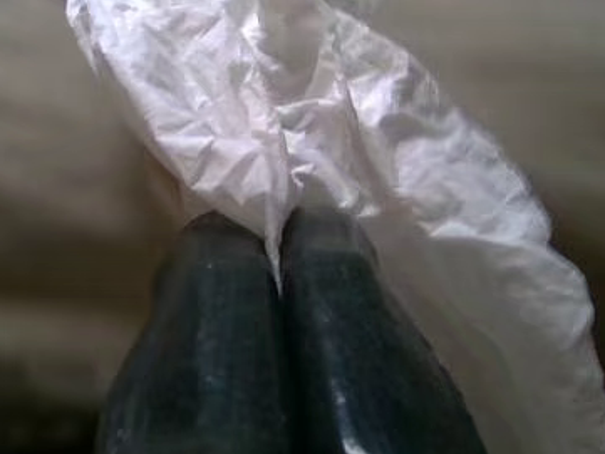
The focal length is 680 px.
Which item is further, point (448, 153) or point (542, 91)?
point (542, 91)

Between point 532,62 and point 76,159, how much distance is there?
0.11 meters

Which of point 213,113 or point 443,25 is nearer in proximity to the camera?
point 213,113

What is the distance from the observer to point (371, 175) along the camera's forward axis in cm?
10.8

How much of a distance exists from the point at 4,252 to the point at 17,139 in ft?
0.10

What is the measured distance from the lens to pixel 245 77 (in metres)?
0.11

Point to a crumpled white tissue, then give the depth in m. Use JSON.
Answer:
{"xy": [268, 69], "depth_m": 0.111}

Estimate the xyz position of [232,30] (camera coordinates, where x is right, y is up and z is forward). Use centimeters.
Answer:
(-1.2, 3.4, 11.4)

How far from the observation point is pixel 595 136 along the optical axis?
0.17 metres

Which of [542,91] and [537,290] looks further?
[542,91]

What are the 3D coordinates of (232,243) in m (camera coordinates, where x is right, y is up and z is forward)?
(-0.008, -0.002, 0.076)

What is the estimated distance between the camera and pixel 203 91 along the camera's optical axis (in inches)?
4.09

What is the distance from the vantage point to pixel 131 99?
104 mm

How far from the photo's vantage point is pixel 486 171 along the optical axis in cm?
12.0

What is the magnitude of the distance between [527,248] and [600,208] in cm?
7.6

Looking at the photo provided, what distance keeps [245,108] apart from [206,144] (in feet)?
0.04

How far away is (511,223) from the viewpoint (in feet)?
0.37

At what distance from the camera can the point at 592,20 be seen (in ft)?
0.55
